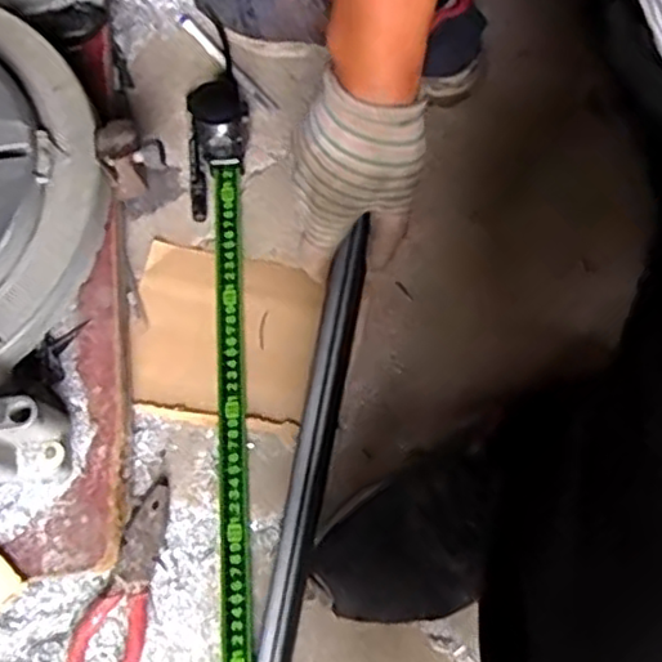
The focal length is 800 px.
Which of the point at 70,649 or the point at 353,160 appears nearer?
the point at 353,160

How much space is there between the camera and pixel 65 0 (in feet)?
2.454

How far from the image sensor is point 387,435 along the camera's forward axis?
65.3 cm

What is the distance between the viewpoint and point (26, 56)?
0.670 m

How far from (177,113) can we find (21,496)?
37.2cm

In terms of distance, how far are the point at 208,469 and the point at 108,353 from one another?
0.406 feet

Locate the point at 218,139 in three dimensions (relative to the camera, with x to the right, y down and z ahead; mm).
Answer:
(-97, -164, 694)

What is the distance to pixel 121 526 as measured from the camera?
0.609 meters

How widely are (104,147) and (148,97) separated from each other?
15.6 centimetres

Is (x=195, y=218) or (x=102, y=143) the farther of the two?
(x=195, y=218)

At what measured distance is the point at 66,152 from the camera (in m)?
0.642

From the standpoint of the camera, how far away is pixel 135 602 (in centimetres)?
61.1

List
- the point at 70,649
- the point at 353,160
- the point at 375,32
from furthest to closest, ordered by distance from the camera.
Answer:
the point at 70,649
the point at 353,160
the point at 375,32

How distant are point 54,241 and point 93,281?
2.18 inches

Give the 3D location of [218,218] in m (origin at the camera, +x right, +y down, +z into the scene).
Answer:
(-0.100, -0.100, 0.712)

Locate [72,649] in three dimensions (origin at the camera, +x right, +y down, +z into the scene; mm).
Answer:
(-195, 241, 601)

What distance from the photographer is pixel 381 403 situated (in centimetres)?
66.6

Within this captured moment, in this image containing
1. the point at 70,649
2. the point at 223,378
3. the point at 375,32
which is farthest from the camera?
the point at 223,378

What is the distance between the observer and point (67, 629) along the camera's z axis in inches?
24.21

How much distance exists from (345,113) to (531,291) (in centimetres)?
28.2

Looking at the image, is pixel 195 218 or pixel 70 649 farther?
pixel 195 218

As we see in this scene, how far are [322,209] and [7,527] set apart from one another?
34.6 cm

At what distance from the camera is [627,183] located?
68.6cm
